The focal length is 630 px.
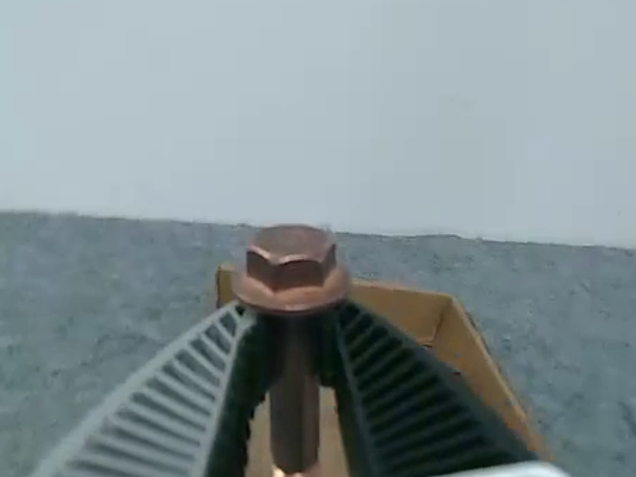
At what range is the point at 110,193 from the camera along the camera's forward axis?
2.055 feet

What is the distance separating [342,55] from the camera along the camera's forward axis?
0.587m

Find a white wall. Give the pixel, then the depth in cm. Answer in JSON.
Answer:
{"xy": [349, 38], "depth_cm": 57.6}

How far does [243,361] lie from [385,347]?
0.075ft

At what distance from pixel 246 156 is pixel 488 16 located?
0.274m

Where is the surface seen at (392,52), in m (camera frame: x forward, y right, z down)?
(0.596, 0.072, -0.179)

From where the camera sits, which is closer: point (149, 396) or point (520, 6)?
point (149, 396)

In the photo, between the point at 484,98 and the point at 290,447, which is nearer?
the point at 290,447

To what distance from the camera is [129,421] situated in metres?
0.088

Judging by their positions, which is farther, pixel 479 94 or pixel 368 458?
pixel 479 94

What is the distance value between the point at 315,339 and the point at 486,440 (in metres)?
0.041

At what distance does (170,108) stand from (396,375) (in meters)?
0.532

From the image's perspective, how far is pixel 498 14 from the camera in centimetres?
59.4

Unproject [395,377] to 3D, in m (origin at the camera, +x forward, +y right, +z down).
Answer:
(0.096, 0.012, 0.021)

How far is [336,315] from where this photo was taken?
4.48 inches

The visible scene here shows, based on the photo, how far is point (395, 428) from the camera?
8.9 cm

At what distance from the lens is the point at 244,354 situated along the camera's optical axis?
105mm

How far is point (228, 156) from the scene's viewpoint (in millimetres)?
633
